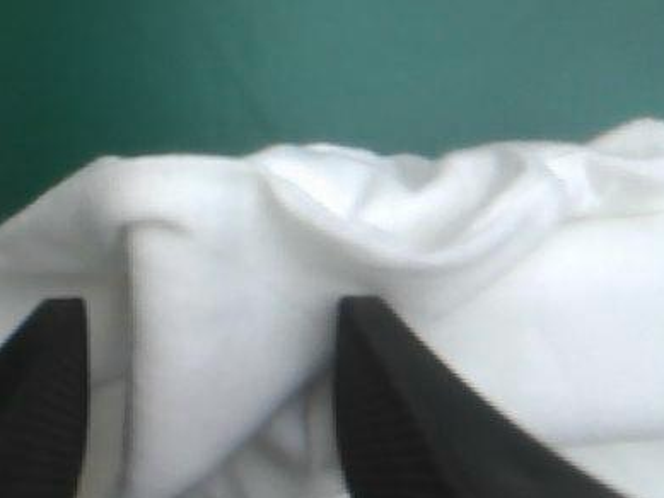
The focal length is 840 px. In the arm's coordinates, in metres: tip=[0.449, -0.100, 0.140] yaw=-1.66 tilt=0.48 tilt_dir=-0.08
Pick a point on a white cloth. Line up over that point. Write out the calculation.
White cloth: at (582, 278)
Spot straight below the gripper: (220, 351)
Error right in the image ≈ 0.061 m
Error up in the image ≈ 0.009 m
Image right, in the arm's axes = (cos(yaw), sin(yaw)) = (cos(-1.66), sin(-1.66)) = (-0.089, -0.996)
Image up, in the arm's axes = (-sin(yaw), cos(yaw)) = (0.996, -0.089)
Move = error right × image right + error up × image up = 0.061 × (-0.089, -0.996) + 0.009 × (0.996, -0.089) = (0.004, -0.062) m
New position = tip + move = (0.449, -0.100) + (0.004, -0.062) = (0.453, -0.162) m
Distance to move = √(0.004² + (-0.062)²) = 0.062 m
Lined up already (within 0.02 m)? 0.062 ≥ 0.02, so no
